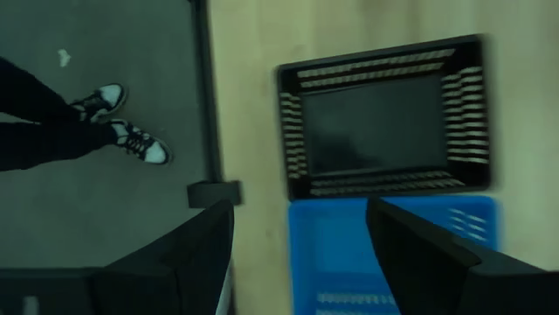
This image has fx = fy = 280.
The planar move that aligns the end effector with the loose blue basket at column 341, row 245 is 2.0 in to the right and 4.8 in down.
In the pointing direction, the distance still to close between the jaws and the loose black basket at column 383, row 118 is 6.5 in.
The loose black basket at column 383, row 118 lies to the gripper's right.
